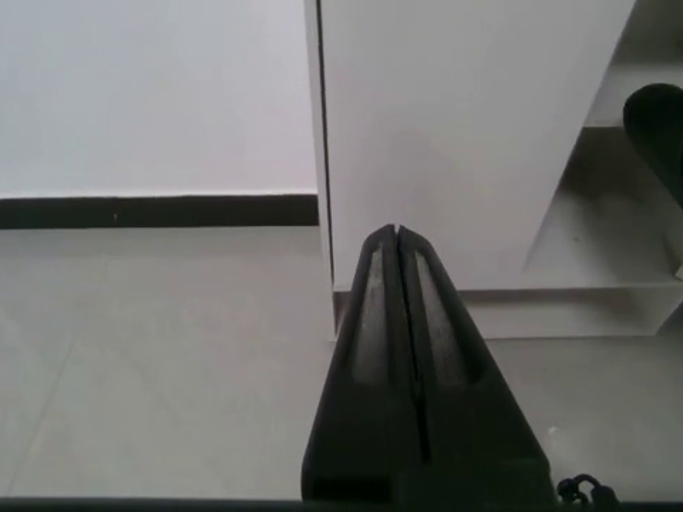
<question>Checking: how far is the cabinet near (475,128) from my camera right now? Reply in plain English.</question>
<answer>The cabinet near (475,128) appears at a camera distance of 38.1 centimetres.</answer>
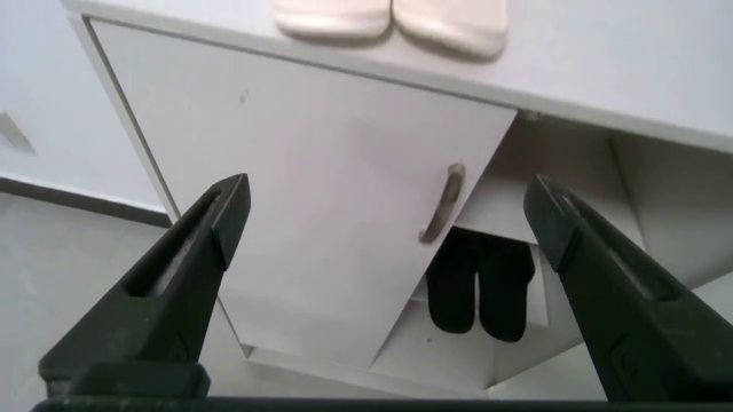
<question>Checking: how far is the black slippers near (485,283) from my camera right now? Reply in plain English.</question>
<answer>The black slippers near (485,283) appears at a camera distance of 53.2 centimetres.</answer>
